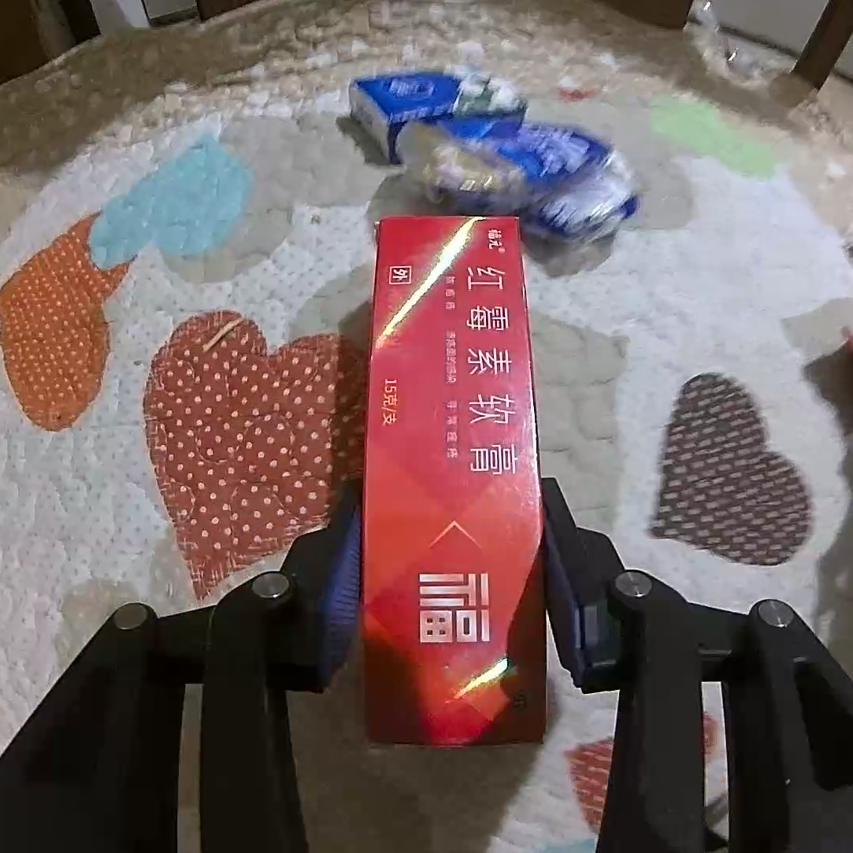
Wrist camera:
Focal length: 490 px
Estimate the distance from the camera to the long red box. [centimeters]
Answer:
9.6 cm
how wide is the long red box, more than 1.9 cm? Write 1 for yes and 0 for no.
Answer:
1
